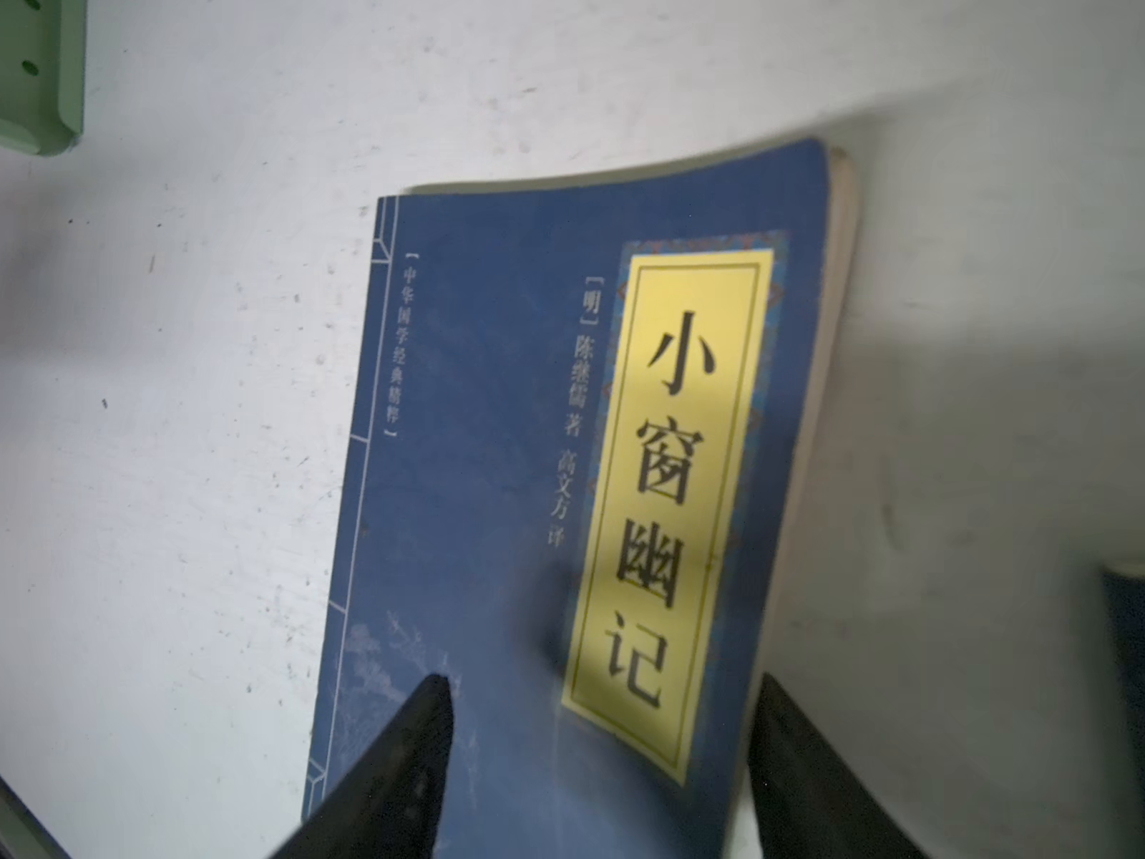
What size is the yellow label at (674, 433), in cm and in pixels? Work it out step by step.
Actual size ≈ 9.6 cm
Opposite edges: (625, 741), (703, 253)
Size in the image = √((703 - 625)² + (741 - 253)²) = 494 px
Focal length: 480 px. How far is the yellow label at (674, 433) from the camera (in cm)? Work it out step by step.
Distance = focal length × actual size / size in the image = 480 × 9.6 / 494 = 9.3 cm
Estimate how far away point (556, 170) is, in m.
0.121
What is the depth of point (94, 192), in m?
0.240
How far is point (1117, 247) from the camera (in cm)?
7.8
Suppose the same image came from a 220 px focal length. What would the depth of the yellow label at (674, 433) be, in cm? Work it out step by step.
Distance = focal length × actual size / size in the image = 220 × 9.6 / 494 = 4.3 cm
